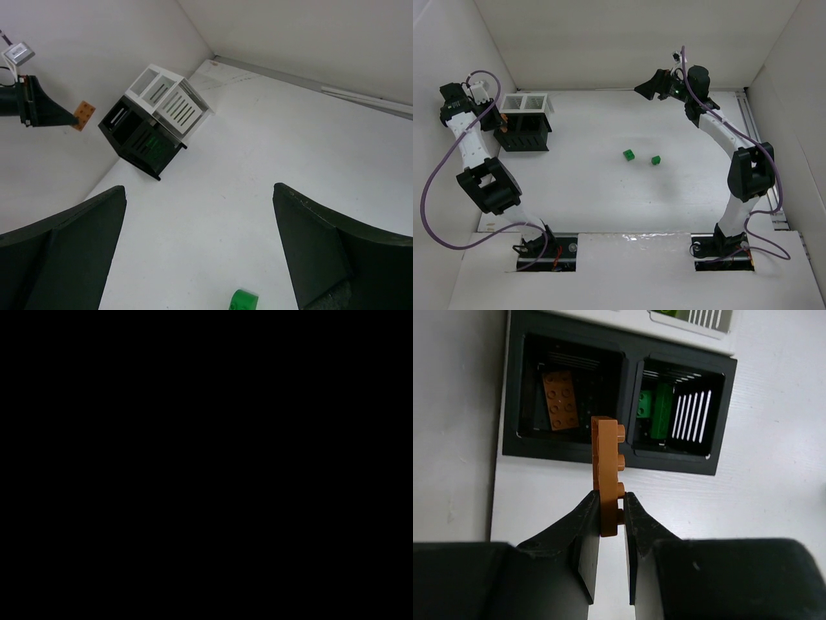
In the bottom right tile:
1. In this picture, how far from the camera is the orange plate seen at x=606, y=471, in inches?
5.2 in
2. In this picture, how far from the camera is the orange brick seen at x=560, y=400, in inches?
11.1 in
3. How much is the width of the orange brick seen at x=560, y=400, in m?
0.033 m
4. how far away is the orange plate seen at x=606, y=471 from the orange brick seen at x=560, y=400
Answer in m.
0.181 m
